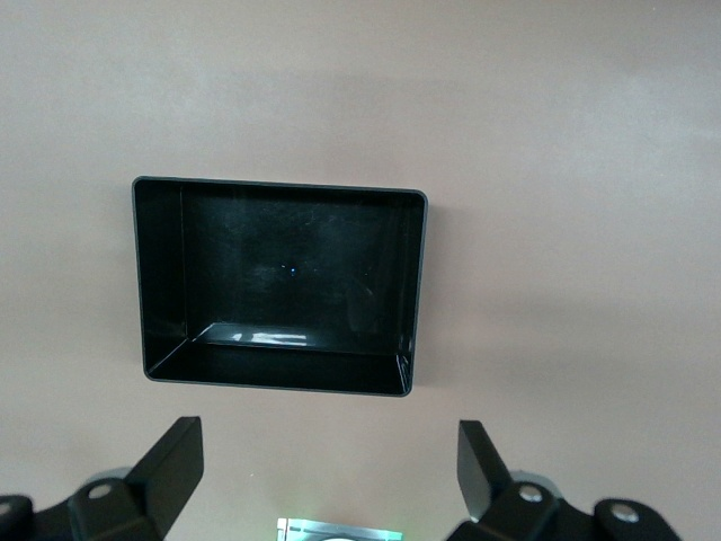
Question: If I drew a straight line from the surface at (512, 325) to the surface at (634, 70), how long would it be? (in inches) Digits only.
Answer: 13.6

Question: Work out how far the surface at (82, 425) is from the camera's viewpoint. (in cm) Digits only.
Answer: 64.2

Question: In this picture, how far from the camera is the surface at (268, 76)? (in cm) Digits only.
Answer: 53.4

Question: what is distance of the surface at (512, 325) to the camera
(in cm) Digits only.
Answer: 59.0

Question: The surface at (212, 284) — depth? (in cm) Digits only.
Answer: 59.2

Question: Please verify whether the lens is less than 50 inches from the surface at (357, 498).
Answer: yes

